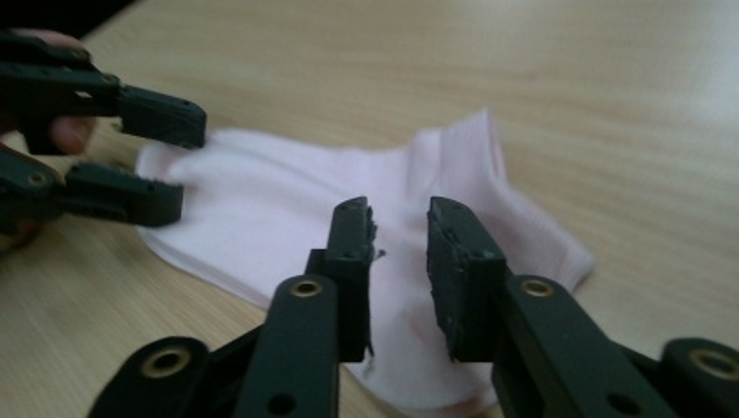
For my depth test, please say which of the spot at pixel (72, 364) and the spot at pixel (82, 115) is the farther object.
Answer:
The spot at pixel (82, 115)
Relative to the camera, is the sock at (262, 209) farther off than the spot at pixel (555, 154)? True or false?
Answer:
True
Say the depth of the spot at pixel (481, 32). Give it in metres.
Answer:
~0.20 m
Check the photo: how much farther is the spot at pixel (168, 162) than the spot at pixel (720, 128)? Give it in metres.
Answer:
~0.06 m
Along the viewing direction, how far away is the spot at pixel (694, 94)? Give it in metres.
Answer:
~0.14 m
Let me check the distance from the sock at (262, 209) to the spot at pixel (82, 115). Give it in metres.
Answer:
~0.10 m
